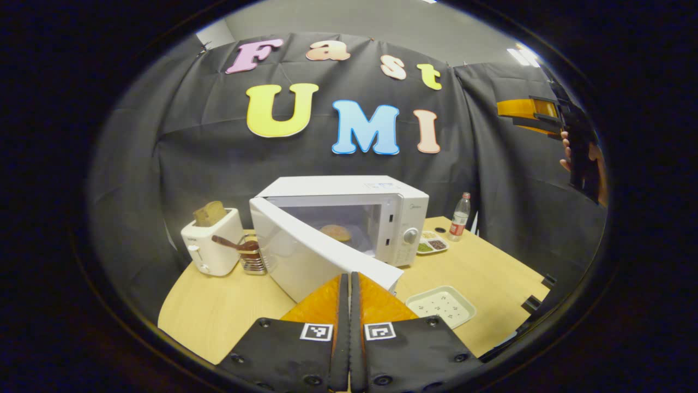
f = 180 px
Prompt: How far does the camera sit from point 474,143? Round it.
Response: Roughly 95 centimeters.

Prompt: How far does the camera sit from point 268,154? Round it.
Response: Roughly 69 centimeters.

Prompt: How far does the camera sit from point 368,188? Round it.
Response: Roughly 49 centimeters.

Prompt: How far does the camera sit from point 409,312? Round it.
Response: Roughly 8 centimeters.

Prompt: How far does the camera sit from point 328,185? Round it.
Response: Roughly 50 centimeters.

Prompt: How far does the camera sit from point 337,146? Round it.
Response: Roughly 80 centimeters.

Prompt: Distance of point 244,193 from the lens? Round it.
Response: Maybe 69 centimeters.

